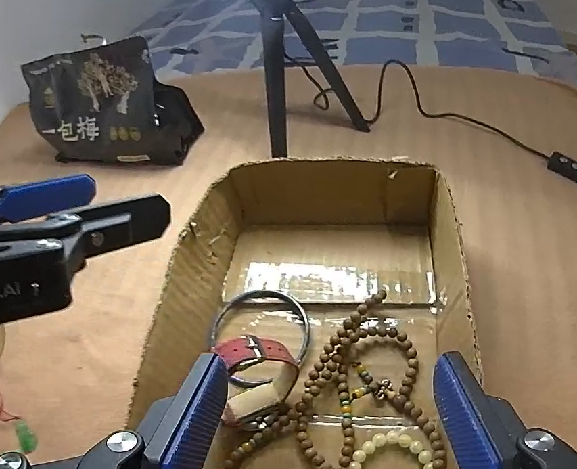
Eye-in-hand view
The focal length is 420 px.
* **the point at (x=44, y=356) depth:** 30 centimetres.
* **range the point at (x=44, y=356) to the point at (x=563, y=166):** 51 centimetres.
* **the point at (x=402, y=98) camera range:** 47 centimetres.
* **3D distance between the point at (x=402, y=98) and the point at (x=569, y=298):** 31 centimetres.
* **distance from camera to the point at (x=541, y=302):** 26 centimetres.
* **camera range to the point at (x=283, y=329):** 28 centimetres.
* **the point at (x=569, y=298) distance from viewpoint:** 26 centimetres.
